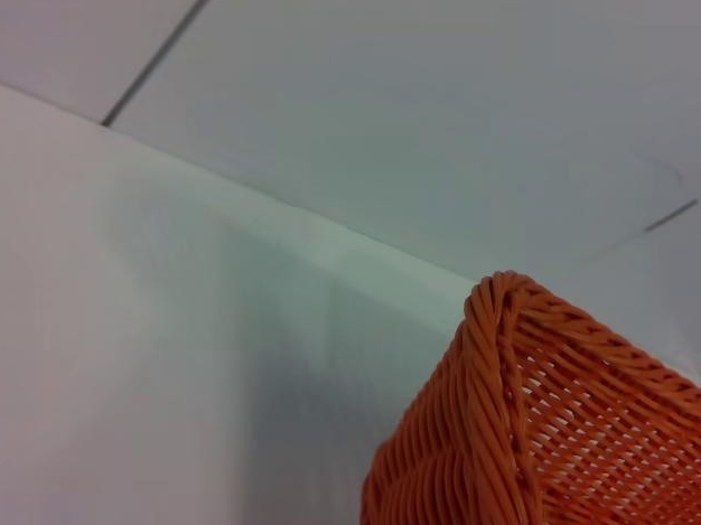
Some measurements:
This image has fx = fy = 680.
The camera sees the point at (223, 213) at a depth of 37 cm.
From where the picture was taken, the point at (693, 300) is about 64 cm away.
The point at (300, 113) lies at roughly 36 cm from the camera.
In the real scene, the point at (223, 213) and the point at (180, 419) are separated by 13 cm, point to point.
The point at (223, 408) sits 30 cm from the camera.
